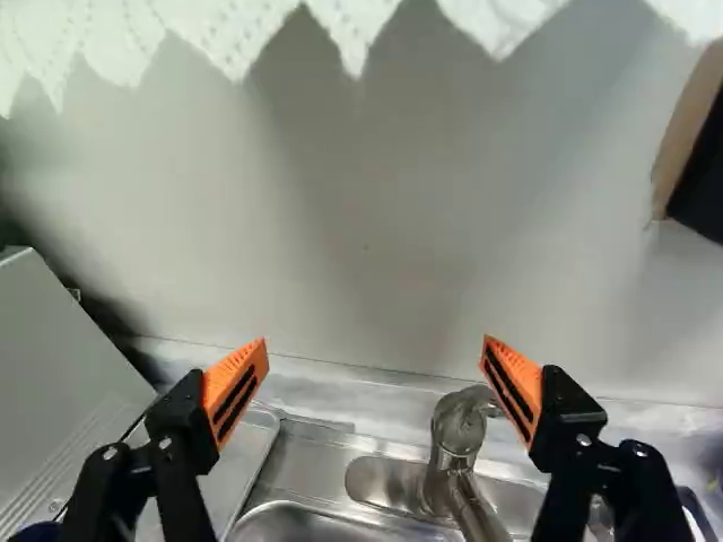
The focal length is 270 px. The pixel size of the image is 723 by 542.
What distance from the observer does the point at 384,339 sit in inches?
14.30

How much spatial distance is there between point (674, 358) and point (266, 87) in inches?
19.30

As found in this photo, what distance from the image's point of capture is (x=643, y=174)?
0.20 meters

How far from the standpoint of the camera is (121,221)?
33.9cm

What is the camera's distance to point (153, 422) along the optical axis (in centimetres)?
10.2

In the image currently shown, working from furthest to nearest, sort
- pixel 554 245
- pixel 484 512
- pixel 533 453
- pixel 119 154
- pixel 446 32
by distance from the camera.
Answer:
1. pixel 119 154
2. pixel 554 245
3. pixel 484 512
4. pixel 446 32
5. pixel 533 453

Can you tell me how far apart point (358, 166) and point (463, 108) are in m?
0.09

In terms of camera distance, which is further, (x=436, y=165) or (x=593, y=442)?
(x=436, y=165)

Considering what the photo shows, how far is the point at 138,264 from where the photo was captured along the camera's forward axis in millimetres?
380

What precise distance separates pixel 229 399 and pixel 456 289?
0.23 m

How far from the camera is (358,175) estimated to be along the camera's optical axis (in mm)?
244

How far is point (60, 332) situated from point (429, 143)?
48.1 centimetres

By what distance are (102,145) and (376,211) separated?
0.30m

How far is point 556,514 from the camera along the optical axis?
8.1cm

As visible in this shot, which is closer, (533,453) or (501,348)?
(533,453)

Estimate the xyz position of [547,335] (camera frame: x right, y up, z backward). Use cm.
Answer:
(19.9, -6.0, -30.5)

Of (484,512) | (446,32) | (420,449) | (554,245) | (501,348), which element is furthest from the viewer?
(420,449)

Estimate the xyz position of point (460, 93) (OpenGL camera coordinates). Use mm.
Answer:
(65, 138, -195)

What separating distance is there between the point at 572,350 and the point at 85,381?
0.62 m

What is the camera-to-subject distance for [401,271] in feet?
0.97

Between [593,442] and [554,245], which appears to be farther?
[554,245]

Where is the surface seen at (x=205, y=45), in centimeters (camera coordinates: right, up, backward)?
(-13.3, 19.0, -21.1)

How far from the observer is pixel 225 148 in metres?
0.26
